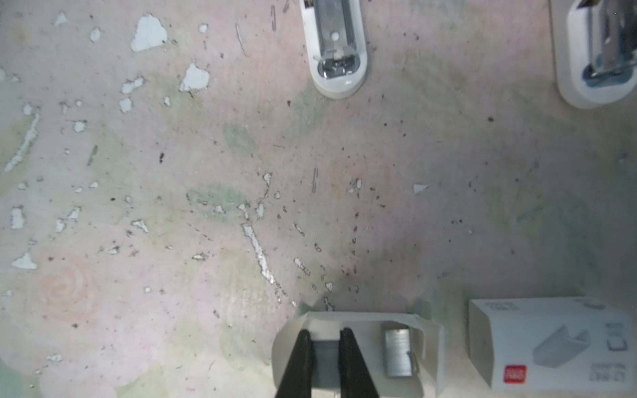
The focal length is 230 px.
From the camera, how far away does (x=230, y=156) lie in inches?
4.88

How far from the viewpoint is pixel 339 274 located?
11.7 cm

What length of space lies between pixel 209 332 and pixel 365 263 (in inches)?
3.60

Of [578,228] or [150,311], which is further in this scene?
[150,311]

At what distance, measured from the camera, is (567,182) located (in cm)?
10.6

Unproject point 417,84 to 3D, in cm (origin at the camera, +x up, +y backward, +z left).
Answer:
(5.2, -11.4, -4.8)

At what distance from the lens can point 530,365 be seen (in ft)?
0.296

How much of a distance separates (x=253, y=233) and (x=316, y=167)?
4.6 cm

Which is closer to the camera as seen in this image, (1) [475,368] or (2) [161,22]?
(1) [475,368]

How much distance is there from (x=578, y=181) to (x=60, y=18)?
27.9cm

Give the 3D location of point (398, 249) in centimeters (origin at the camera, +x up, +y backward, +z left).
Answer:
(-2.4, -11.4, -4.0)

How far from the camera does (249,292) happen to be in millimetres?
122

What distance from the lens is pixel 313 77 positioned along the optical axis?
0.113m

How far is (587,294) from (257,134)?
0.176 metres

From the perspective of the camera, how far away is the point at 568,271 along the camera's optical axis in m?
0.105

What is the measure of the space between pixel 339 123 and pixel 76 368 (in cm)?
19.6

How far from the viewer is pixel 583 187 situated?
0.346ft

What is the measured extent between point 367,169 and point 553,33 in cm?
10.3

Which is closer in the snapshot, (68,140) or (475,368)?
(475,368)

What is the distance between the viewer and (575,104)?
105 mm

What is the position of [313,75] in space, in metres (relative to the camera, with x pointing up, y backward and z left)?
(0.055, -0.113, 0.002)
